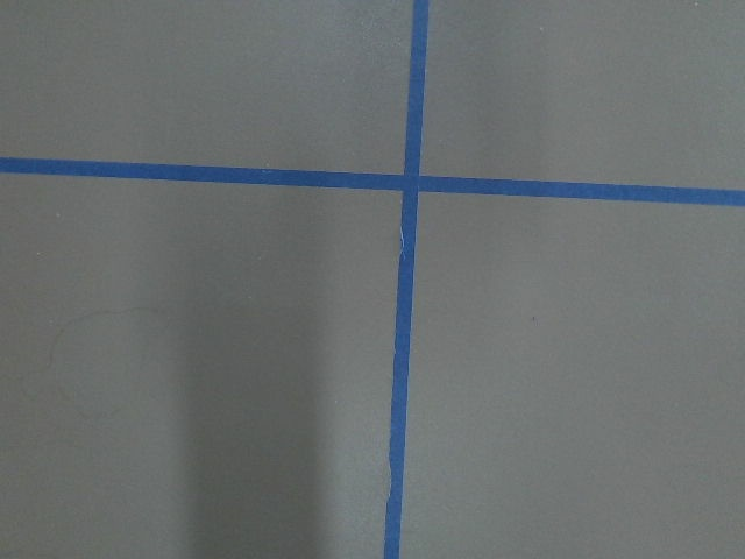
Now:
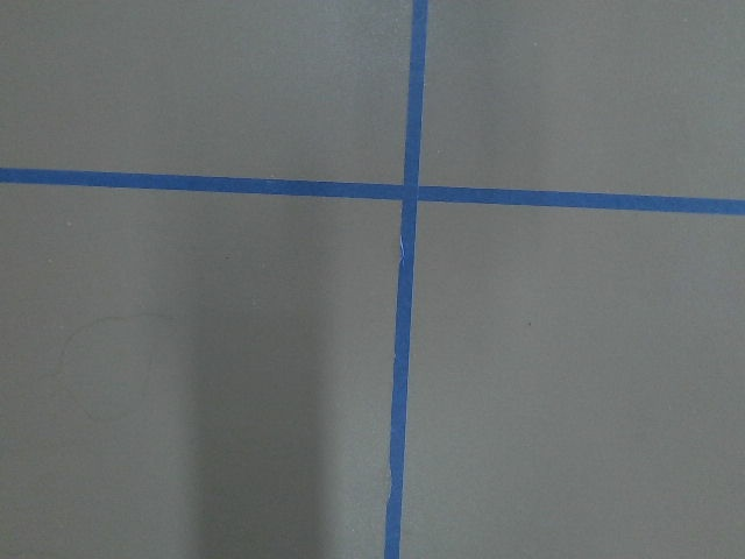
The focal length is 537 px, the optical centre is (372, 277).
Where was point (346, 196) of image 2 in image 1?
[344, 186]
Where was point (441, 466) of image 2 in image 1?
[442, 464]
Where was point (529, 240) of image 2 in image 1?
[533, 232]
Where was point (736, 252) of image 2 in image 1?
out of view
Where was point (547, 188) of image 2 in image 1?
[552, 178]
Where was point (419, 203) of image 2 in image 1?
[420, 193]
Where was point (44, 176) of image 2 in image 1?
[31, 165]
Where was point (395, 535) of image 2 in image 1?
[395, 534]
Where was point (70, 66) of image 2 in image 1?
[57, 51]
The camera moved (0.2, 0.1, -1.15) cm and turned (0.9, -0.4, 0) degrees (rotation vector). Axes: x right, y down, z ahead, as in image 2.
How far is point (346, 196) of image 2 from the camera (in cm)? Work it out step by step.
In image 1: (344, 186)
Lens distortion: small
Without the rotation = (344, 186) rotated by (-0.9, 0.4, 0) degrees = (348, 195)
Disparity in x = 348 - 346 = 2 px, too small to triangulate
Depth: about 37.2 cm
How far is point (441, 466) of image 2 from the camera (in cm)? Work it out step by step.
In image 1: (442, 464)
Lens distortion: small
Without the rotation = (442, 464) rotated by (-0.9, 0.4, 0) degrees = (446, 474)
Disparity in y = 474 - 466 = 8 px, too small to triangulate
Depth: about 37.3 cm
